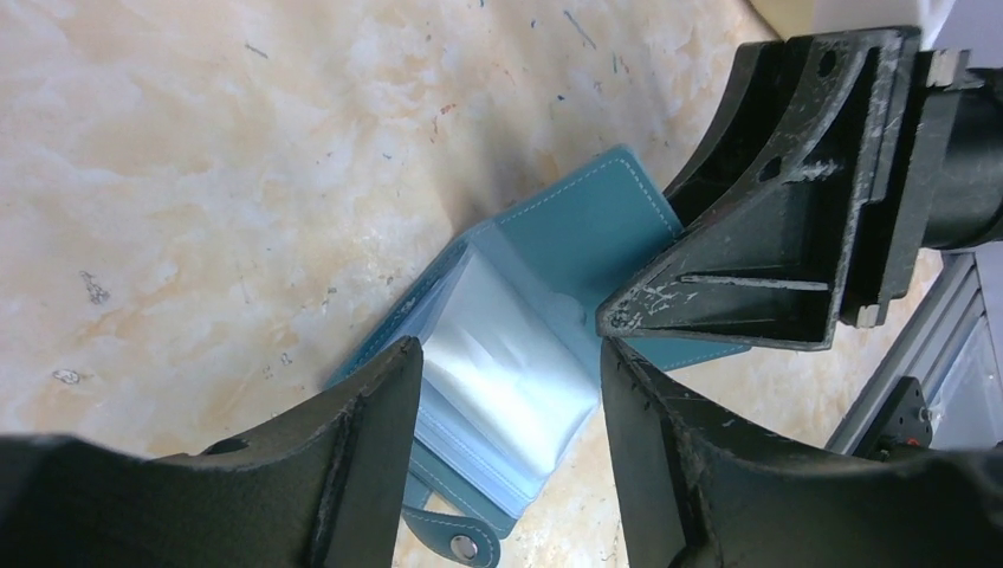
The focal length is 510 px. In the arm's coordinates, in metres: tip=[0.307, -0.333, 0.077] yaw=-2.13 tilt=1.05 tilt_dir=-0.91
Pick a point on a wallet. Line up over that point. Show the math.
Wallet: at (496, 310)
Going straight down, the gripper lands at: (440, 345)
Error right in the image: about 0.024 m
Error up in the image: about 0.014 m
Image right, in the arm's axes = (cos(yaw), sin(yaw)) = (cos(-2.13), sin(-2.13)) = (-0.531, -0.848)
Image up, in the arm's axes = (-sin(yaw), cos(yaw)) = (0.848, -0.531)
Move = error right * image right + error up * image up = 0.024 * (-0.531, -0.848) + 0.014 * (0.848, -0.531) = (-0.001, -0.028) m
New position = tip + move = (0.307, -0.333) + (-0.001, -0.028) = (0.306, -0.361) m
Length of the move = sqrt((-0.001)^2 + (-0.028)^2) = 0.028 m
Lined up before moving (within 0.02 m)? 0.028 >= 0.02, so no
